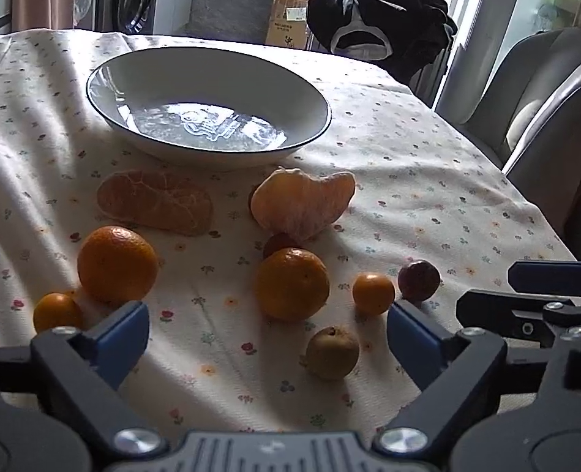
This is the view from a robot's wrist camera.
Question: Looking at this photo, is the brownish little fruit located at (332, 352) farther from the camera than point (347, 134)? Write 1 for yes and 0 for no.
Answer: 0

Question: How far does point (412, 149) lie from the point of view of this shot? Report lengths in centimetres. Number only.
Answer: 44.2

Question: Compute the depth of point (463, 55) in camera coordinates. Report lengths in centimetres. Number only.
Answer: 127.5

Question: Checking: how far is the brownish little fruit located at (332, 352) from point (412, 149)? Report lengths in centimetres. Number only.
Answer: 28.6

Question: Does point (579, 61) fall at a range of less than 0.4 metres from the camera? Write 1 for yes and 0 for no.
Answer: 0

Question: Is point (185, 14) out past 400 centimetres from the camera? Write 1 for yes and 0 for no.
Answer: 0

